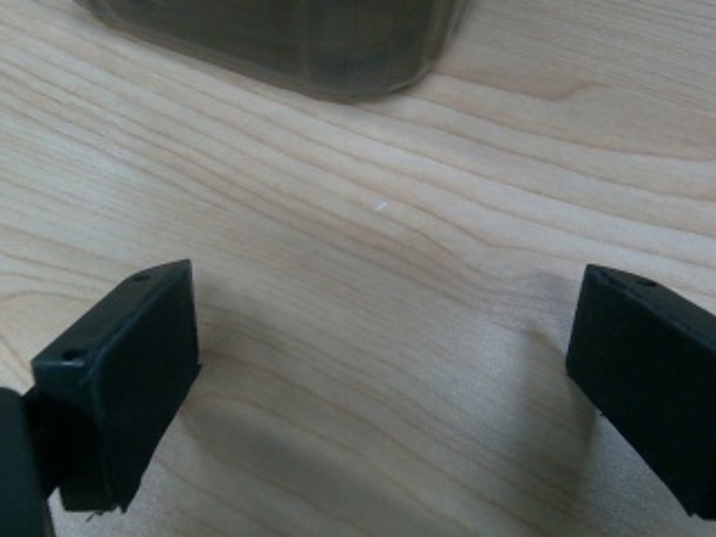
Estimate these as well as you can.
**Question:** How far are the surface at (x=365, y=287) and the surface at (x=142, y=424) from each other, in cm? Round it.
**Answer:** approximately 6 centimeters

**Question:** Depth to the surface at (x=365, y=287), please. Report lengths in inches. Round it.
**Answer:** approximately 4 inches

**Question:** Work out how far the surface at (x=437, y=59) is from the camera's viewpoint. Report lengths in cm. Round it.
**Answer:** approximately 15 centimeters

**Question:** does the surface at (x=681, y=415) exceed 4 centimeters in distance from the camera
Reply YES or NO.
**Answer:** YES

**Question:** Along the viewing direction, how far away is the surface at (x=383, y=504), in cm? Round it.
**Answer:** approximately 9 centimeters

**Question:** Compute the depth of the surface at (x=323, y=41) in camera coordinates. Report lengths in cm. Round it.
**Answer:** approximately 13 centimeters

